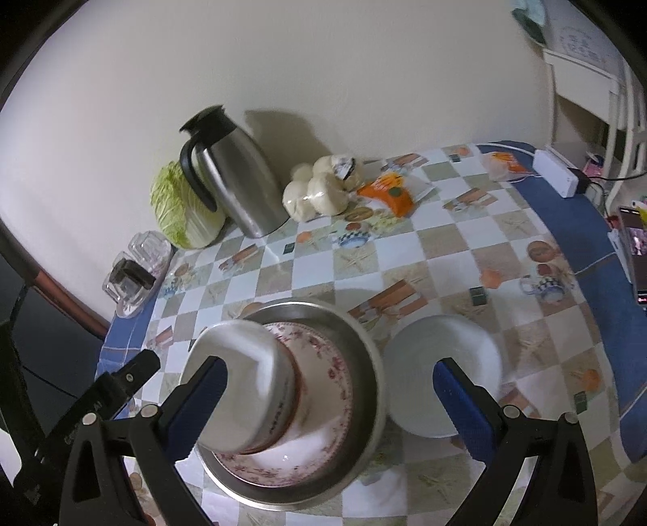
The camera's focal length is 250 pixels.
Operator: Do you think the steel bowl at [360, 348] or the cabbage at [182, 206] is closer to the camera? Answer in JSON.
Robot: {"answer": "steel bowl"}
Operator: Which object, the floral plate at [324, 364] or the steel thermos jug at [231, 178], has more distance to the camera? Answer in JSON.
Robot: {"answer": "steel thermos jug"}
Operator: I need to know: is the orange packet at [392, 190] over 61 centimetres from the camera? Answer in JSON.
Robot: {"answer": false}
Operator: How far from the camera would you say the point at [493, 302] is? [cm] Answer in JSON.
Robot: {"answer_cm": 25.6}
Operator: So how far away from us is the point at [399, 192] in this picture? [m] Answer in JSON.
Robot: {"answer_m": 0.372}
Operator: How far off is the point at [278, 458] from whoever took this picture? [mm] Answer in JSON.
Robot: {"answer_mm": 205}
